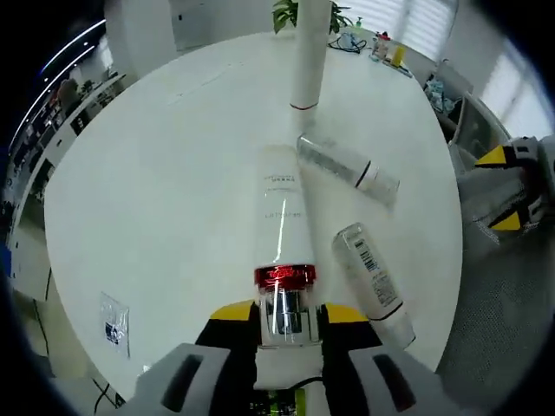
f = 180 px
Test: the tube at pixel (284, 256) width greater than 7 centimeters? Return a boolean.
false
